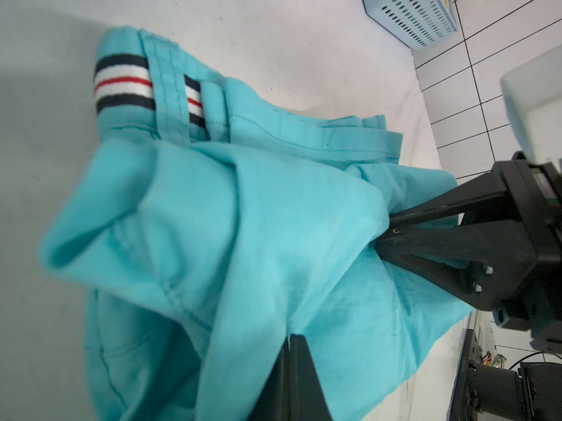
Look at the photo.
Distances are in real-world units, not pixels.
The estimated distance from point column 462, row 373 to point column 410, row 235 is 41.4 centimeters.
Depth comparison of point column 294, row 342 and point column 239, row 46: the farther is point column 239, row 46.
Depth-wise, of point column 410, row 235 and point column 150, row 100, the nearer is point column 150, row 100.
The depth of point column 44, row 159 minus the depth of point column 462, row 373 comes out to -31.0 centimeters.
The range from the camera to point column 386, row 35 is 42.4 centimeters.
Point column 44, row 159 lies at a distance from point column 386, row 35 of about 51.7 centimeters.
